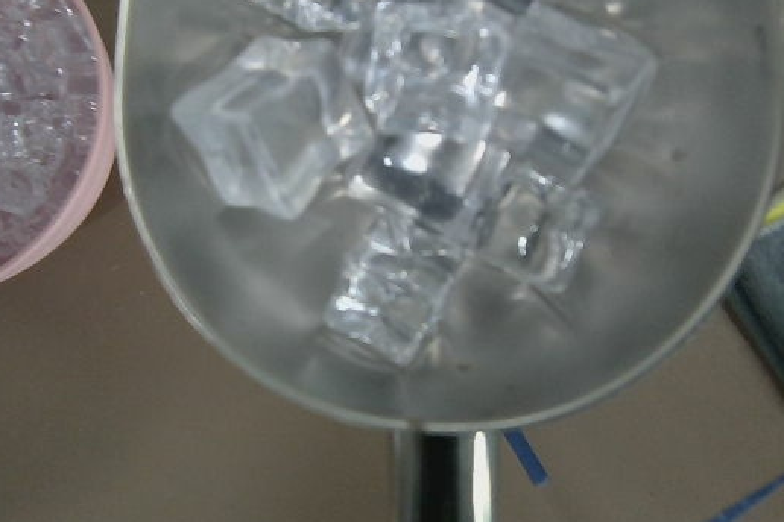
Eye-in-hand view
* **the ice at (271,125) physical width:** 3.9 centimetres
